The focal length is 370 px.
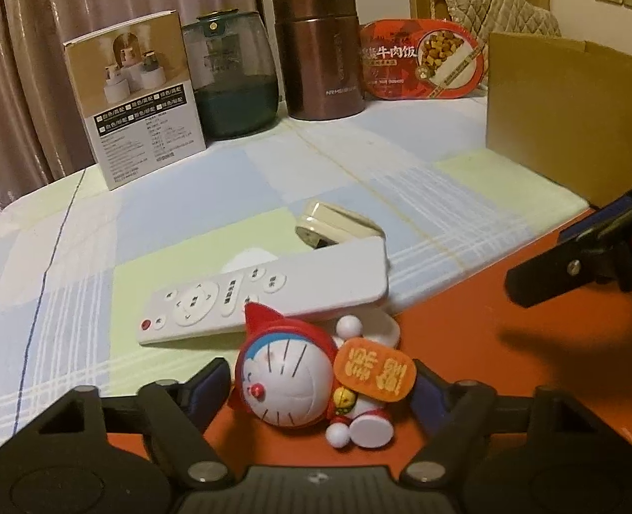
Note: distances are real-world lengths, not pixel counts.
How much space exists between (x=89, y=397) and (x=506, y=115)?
1.266 ft

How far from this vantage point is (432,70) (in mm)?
499

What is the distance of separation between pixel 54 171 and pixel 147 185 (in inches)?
39.62

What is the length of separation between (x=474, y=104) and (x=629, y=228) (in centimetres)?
49.1

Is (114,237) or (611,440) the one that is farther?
(114,237)

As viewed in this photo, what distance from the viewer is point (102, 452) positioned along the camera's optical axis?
57mm

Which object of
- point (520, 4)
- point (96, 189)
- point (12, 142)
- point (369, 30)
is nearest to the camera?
point (96, 189)

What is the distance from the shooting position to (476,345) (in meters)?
0.175

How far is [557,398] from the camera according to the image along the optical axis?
0.252 feet

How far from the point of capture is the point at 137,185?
0.383m

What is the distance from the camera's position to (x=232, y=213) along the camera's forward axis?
0.989ft

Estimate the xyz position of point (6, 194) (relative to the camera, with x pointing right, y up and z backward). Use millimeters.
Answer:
(-1140, 248, -1015)

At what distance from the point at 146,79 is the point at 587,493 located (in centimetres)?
45.5

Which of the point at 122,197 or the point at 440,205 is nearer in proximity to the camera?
the point at 440,205

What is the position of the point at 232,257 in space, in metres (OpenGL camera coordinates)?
(-0.057, 0.000, -0.254)

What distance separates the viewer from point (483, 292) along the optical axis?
0.203 metres

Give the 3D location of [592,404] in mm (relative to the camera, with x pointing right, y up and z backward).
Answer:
(134, -69, -133)

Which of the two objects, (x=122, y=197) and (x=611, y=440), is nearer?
(x=611, y=440)

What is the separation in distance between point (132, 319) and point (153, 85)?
0.917 feet

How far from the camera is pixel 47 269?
10.73 inches

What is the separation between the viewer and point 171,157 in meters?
0.411

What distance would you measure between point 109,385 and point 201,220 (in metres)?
0.161

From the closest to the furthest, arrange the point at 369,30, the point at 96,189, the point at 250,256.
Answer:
the point at 250,256 < the point at 96,189 < the point at 369,30
